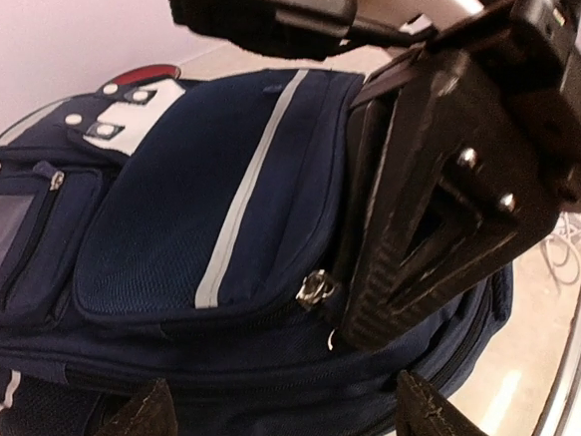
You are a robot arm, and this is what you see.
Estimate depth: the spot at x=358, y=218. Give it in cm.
11cm, roughly.
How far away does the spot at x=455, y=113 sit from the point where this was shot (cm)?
Roughly 8cm.
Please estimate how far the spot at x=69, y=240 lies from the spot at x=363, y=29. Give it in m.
0.18m
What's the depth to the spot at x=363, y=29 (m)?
Looks like 0.10m.
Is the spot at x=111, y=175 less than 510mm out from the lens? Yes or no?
Yes.
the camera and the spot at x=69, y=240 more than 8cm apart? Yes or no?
Yes.
